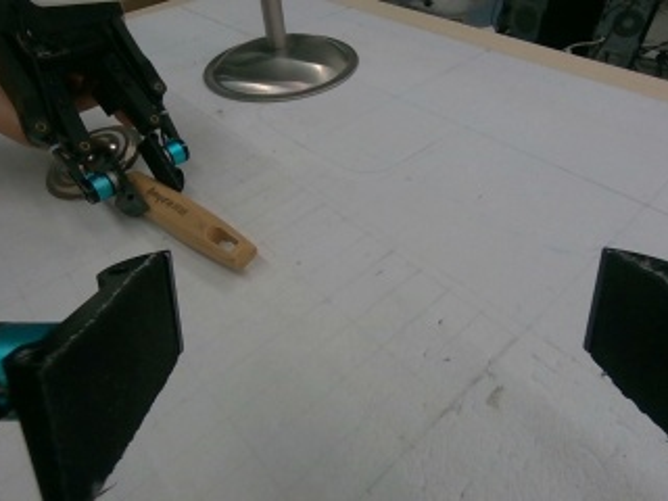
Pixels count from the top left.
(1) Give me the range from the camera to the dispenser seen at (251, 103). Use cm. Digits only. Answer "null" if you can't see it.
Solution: null
